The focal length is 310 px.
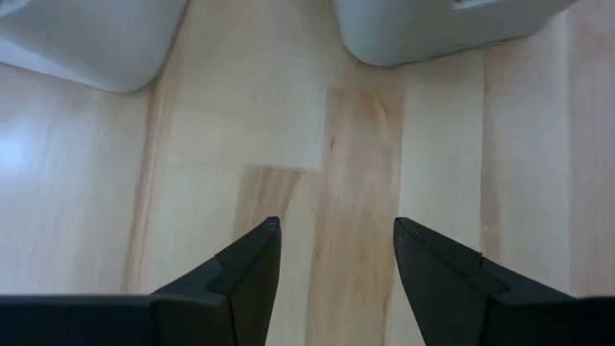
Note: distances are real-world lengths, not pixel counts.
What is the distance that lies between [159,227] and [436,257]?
0.148 metres

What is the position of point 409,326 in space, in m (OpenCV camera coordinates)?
(0.051, 0.078, 0.159)

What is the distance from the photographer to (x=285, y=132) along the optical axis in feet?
0.574

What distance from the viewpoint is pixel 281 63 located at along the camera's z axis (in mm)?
180

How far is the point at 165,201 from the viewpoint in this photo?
0.564ft

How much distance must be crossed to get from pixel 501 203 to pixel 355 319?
99 mm

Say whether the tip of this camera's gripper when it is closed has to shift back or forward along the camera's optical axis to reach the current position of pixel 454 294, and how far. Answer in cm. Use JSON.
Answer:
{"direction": "back", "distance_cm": 4.0}

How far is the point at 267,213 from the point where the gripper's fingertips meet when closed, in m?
0.068

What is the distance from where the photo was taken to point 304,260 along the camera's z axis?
0.542ft

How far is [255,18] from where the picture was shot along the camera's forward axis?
7.27 inches

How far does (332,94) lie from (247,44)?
5.9 cm

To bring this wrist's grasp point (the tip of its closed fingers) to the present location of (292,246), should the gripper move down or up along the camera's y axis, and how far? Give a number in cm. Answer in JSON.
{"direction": "down", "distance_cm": 1.9}

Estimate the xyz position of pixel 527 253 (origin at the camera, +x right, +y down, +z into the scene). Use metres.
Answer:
(0.114, 0.041, 0.162)

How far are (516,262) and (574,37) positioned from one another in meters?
0.133

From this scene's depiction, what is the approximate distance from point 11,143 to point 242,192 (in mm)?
139

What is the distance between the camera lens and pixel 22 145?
0.585ft

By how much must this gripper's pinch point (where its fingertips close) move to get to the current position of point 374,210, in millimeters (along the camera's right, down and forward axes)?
(24, 0, 58)

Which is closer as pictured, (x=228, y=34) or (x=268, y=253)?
(x=268, y=253)

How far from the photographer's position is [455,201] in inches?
6.56

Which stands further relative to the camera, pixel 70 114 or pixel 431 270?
pixel 70 114

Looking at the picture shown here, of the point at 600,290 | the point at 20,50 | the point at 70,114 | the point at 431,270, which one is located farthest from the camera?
the point at 70,114

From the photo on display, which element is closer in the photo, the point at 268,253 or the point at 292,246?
the point at 268,253

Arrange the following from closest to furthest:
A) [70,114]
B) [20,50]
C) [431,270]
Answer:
1. [431,270]
2. [20,50]
3. [70,114]

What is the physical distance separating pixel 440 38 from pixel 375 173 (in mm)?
74

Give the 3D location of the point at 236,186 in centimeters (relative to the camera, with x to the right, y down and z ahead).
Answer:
(-4.0, 0.6, 17.2)

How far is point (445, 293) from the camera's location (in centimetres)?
7.3

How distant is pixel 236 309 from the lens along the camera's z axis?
0.062m
